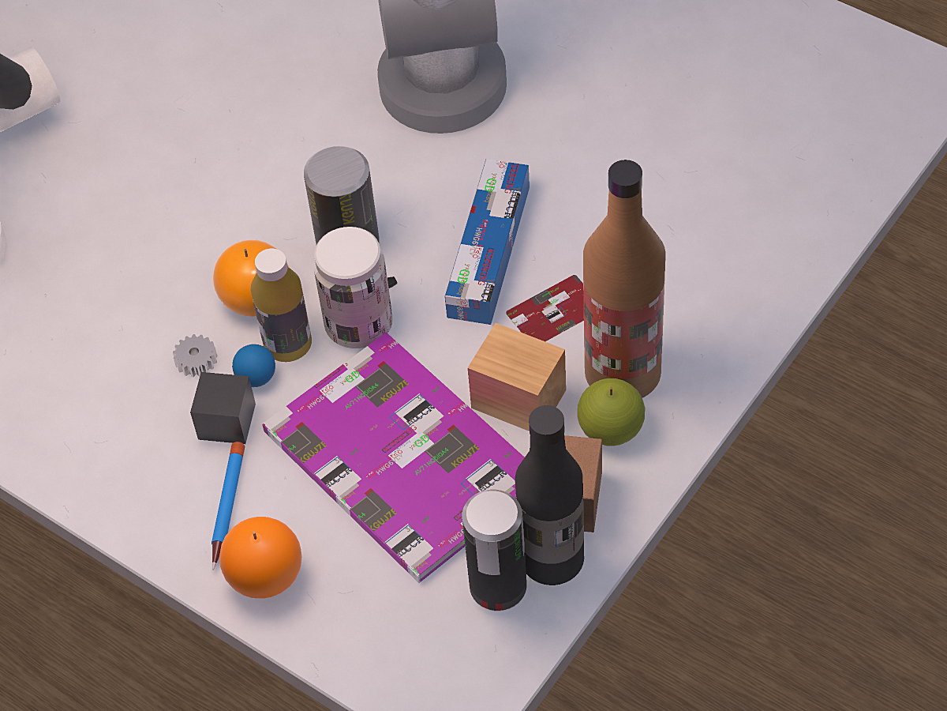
Going straight from the bottle at (x=624, y=288) to the block at (x=515, y=375) covers 15cm.
Relative to the camera, point (x=353, y=229) sits at a depth of 203cm.
Between the can at (x=339, y=191) and point (x=237, y=612), the distance is 43cm.
The depth of the bottle at (x=624, y=288) is 189cm.
The camera is separated from the can at (x=339, y=191) by 205cm.
From where the picture was taken, point (x=257, y=355) is about 204cm away.
